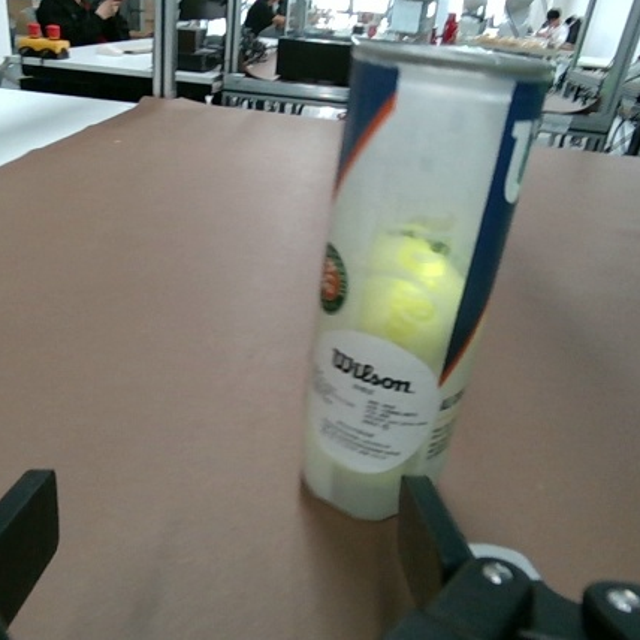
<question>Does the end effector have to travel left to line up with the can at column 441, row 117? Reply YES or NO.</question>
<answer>NO</answer>
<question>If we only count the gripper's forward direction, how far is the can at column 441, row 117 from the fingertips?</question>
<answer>Approximately 3.9 centimetres.</answer>
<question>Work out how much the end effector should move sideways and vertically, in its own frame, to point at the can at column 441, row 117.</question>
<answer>Right: 6.9 centimetres and up: 11.6 centimetres.</answer>
